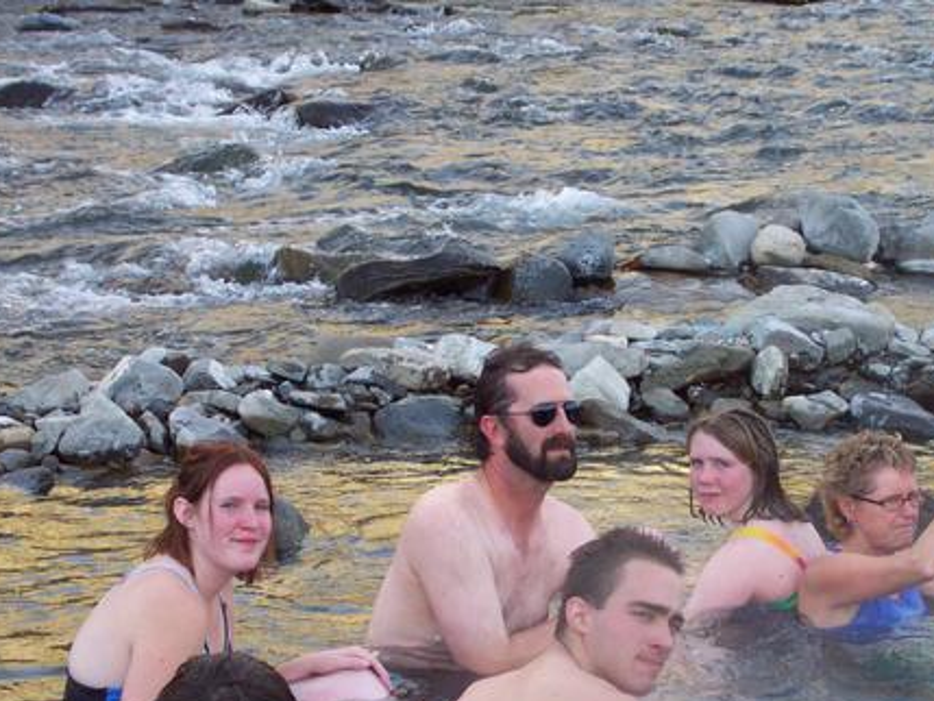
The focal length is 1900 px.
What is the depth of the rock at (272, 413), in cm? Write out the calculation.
Edges: (241, 398), (291, 433)
Physical size ≈ 34.7 cm
Size in the image = sqrt((291 - 241)^2 + (433 - 398)^2) = 61 px
Distance = focal length * physical size / size in the image = 1900 * 34.7 / 61 = 1080.8 cm
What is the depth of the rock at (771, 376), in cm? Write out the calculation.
Edges: (769, 345), (769, 400)
Physical size ≈ 33.7 cm
Size in the image = 400 - 345 = 55 px
Distance = focal length * physical size / size in the image = 1900 * 33.7 / 55 = 1164.2 cm
